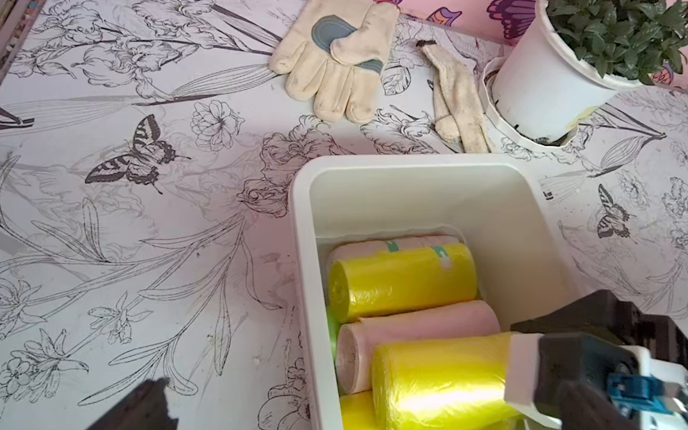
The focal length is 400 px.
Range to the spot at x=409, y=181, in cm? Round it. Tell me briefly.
The spot at x=409, y=181 lies at roughly 32cm from the camera.
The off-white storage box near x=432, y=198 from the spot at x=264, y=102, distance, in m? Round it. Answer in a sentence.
The real-world distance between the off-white storage box near x=432, y=198 and the spot at x=264, y=102 is approximately 0.23m.
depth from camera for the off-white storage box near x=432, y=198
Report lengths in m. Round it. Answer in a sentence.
The off-white storage box near x=432, y=198 lies at roughly 0.35m from the camera.
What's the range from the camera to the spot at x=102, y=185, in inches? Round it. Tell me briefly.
From the lens, the spot at x=102, y=185 is about 15in away.
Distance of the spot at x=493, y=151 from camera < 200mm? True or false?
false
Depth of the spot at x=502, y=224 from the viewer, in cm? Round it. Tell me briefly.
Measured from the camera, the spot at x=502, y=224 is 36cm away.
